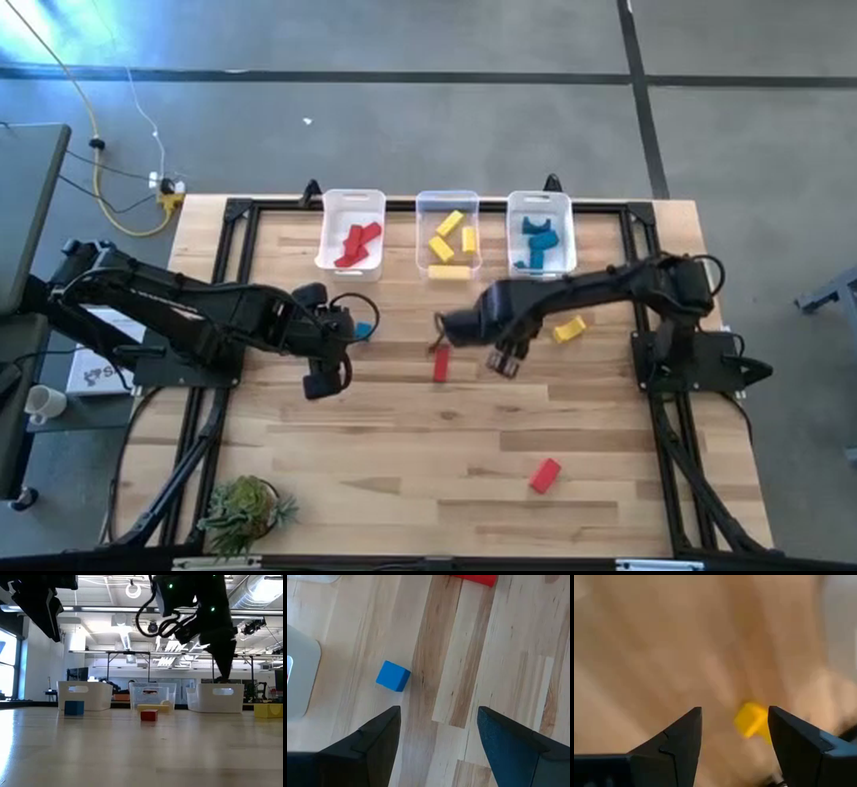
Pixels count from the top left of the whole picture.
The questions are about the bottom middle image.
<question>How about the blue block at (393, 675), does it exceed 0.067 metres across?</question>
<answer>No</answer>
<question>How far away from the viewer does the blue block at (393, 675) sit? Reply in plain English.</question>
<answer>The depth of the blue block at (393, 675) is 0.234 metres.</answer>
